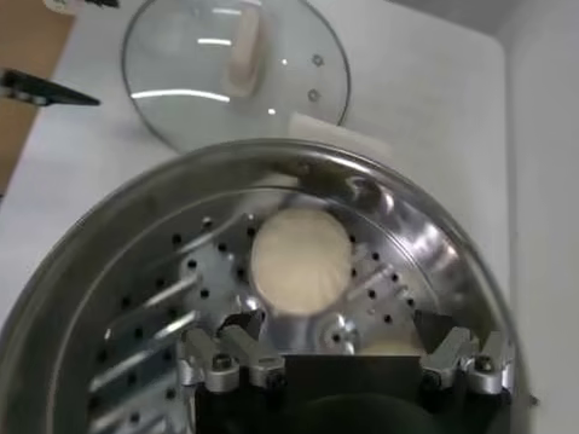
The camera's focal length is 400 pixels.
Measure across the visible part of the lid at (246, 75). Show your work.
Real size: about 27.8 cm
Endpoints: (123, 75), (348, 75)
Apparent size = 348 - 123 = 225 px
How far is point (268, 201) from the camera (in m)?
0.310
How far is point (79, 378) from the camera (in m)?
0.241
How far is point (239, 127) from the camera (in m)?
0.478
